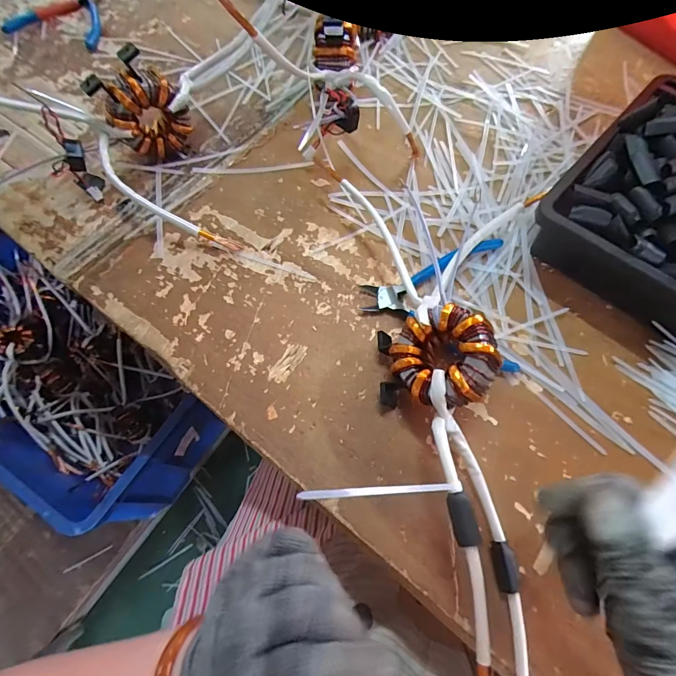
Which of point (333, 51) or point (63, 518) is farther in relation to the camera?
point (63, 518)

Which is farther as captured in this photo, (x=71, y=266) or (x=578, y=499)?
(x=71, y=266)

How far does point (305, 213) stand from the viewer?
0.419m

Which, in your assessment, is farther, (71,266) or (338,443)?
(71,266)

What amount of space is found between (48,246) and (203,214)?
157mm

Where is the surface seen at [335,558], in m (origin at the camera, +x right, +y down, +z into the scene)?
(-0.003, 0.220, 0.384)

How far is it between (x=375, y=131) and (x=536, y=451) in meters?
0.389

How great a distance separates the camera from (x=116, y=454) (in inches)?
34.21

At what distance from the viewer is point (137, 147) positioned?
0.427m

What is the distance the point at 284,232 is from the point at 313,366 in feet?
0.498

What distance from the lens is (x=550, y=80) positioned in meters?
0.479

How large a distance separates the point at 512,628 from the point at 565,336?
23.3 cm

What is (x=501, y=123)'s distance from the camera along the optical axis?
0.458 metres

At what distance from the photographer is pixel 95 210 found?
42.7 cm

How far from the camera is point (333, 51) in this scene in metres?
0.431

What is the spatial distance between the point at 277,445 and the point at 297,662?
0.176 m

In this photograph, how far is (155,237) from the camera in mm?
411

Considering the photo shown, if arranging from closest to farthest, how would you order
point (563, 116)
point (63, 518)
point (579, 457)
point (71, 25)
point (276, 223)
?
point (579, 457)
point (276, 223)
point (563, 116)
point (71, 25)
point (63, 518)

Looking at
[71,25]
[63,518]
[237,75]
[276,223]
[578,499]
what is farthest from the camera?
[63,518]

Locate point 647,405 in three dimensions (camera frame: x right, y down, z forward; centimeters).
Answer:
(25.7, 5.7, 31.7)

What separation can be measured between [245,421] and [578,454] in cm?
27.1

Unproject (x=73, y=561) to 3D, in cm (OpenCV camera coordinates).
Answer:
(-54.4, 46.1, 80.8)

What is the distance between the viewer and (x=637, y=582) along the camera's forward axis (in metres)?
0.179
